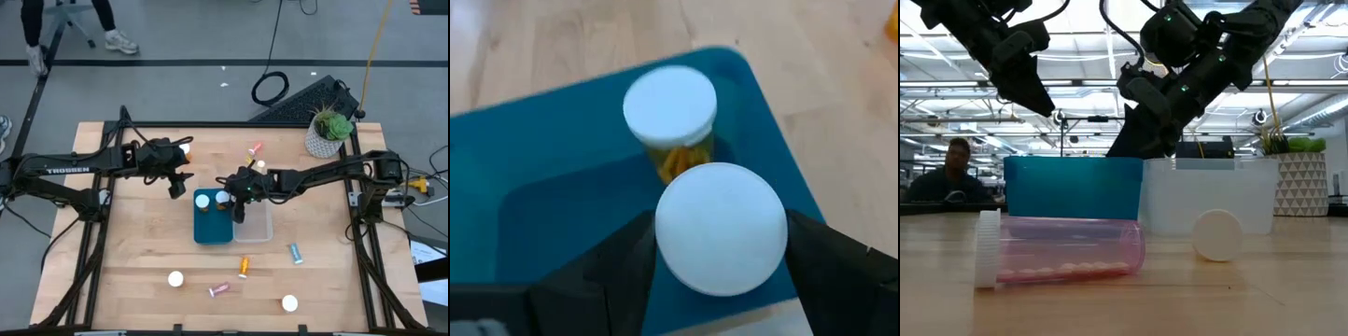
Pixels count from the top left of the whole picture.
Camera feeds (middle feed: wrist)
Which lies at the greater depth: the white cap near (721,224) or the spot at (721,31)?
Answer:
That's the spot at (721,31).
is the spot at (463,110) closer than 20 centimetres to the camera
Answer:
no
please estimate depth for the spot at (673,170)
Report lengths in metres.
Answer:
I'd estimate 0.162 metres.
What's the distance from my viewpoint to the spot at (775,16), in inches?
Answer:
The camera is 10.2 inches from the spot at (775,16).
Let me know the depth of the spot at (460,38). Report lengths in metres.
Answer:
It's 0.309 metres away.
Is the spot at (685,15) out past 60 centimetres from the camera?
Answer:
no
